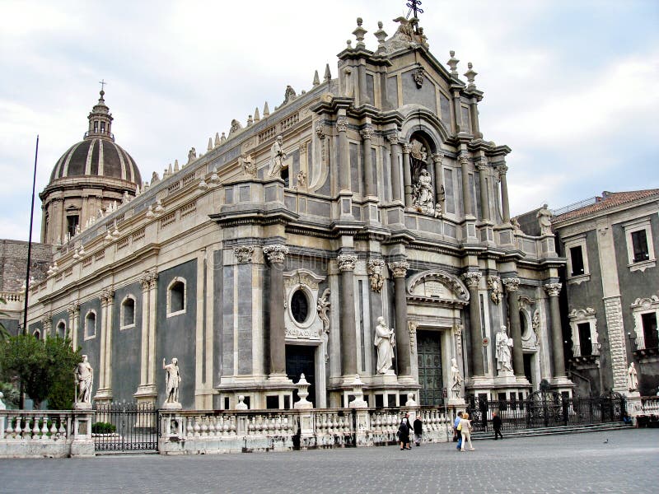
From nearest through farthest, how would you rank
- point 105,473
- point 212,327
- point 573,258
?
point 105,473
point 212,327
point 573,258

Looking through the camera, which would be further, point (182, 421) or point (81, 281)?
point (81, 281)

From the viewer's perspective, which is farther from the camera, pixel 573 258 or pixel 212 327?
pixel 573 258

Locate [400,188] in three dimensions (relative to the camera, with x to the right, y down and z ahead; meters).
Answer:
(3.30, -2.69, 34.75)

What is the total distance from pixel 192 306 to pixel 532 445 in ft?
48.5

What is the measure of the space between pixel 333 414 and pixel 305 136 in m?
14.3

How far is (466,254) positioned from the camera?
36781 mm

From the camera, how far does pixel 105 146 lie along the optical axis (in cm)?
7606

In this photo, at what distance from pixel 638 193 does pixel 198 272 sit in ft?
80.0

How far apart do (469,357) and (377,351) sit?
6.80m

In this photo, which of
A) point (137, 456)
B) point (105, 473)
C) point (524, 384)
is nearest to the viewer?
point (105, 473)

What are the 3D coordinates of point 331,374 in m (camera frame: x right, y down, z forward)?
(0.09, 5.26, 31.00)

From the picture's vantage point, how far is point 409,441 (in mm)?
24547

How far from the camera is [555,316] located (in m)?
40.1

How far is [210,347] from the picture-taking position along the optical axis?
29531mm

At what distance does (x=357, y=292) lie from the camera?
32062 millimetres

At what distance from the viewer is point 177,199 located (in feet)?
137

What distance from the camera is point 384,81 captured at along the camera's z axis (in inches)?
1405

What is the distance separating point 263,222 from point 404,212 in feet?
25.4

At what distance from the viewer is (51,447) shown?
2128 cm

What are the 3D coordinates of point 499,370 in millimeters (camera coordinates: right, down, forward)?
(8180, 5922, 36094)

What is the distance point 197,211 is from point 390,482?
20.1m

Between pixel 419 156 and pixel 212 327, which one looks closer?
pixel 212 327
